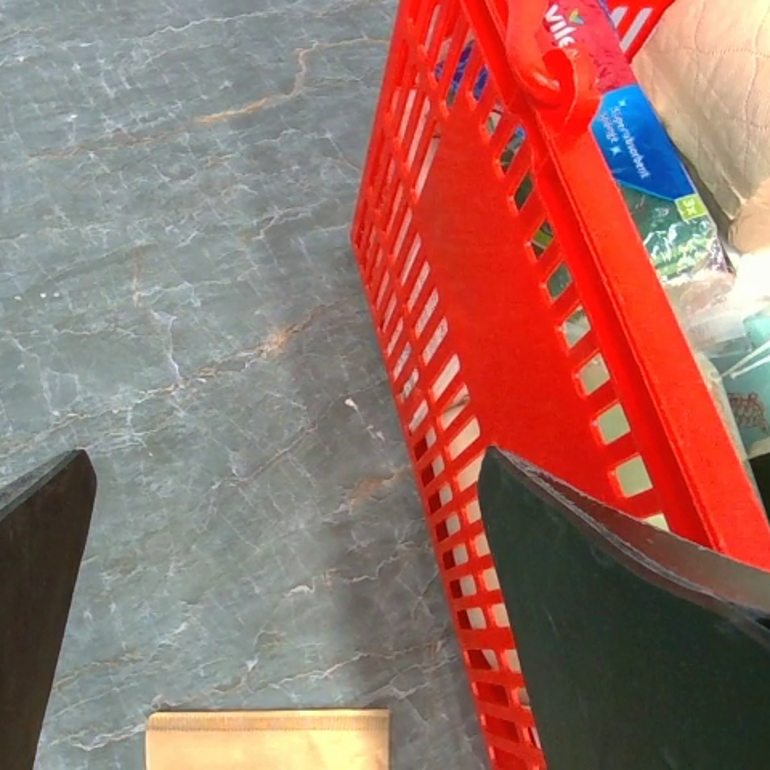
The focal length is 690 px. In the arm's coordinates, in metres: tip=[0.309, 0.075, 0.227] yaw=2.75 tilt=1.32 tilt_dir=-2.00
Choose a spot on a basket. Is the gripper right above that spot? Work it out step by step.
Basket: pixel (534, 348)
Going straight down, the gripper lands at: (221, 604)
Gap right in the image: about 0.088 m
Gap up in the image: about 0.058 m
Image right, in the arm's axes = (cos(yaw), sin(yaw)) = (cos(2.75), sin(2.75)) = (-0.924, 0.382)
Image up, in the arm's axes = (-sin(yaw), cos(yaw)) = (-0.382, -0.924)
Move = gap right * image right + gap up * image up = 0.088 * (-0.924, 0.382) + 0.058 * (-0.382, -0.924) = (-0.103, -0.020) m
New position = tip + move = (0.309, 0.075) + (-0.103, -0.020) = (0.206, 0.055) m
Distance to move = sqrt((-0.103)^2 + (-0.020)^2) = 0.105 m
Lined up (within 0.02 m)? 0.105 >= 0.02, so no
